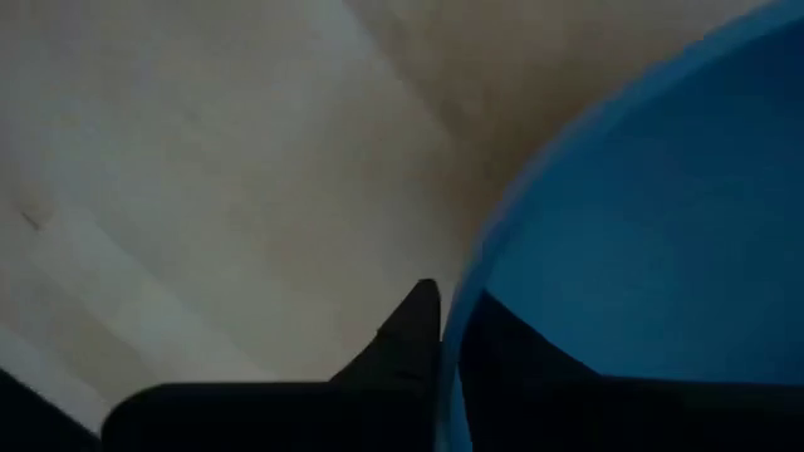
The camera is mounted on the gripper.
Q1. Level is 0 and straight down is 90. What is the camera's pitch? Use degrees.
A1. 64 deg

